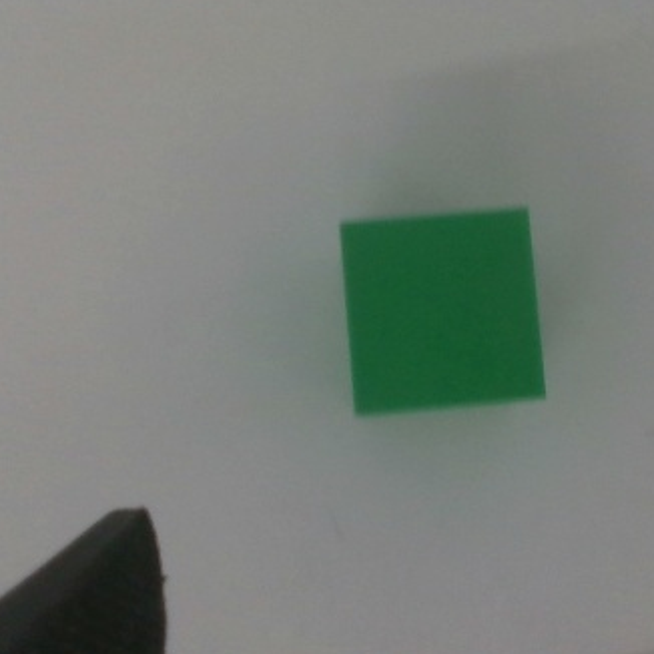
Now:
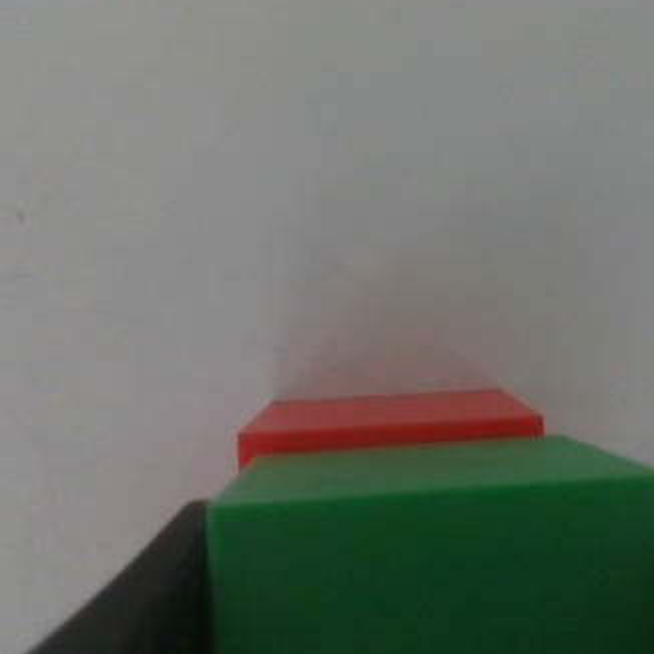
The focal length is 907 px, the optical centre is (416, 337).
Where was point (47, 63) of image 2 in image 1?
[374, 634]
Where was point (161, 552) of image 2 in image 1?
on the gripper
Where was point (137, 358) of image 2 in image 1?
out of view
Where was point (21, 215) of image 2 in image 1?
out of view
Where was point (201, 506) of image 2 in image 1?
on the gripper
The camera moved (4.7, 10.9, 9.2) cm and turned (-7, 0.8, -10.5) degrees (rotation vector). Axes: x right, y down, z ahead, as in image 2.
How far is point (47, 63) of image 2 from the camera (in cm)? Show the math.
In image 1: (374, 634)
Lens distortion: small
With the camera's turn undone = (374, 634) rotated by (7, -0.8, 10.5) degrees = (321, 503)
Disparity in y = 503 - 63 = 440 px
Pixels from centre = 503 - 337 = 166 px
Depth = (focal length · move down - pixels from centre · move ahead) / disparity = (907 · 10.9 - 166 · 9.2) / 440 = (9886.3 - 1527.2) / 440 = 8359.1 / 440 = 19.0 cm
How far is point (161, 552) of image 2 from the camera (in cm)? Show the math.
In image 1: it moves with the camera, so can't triangulate
Estimated depth ≈ 10.3 cm
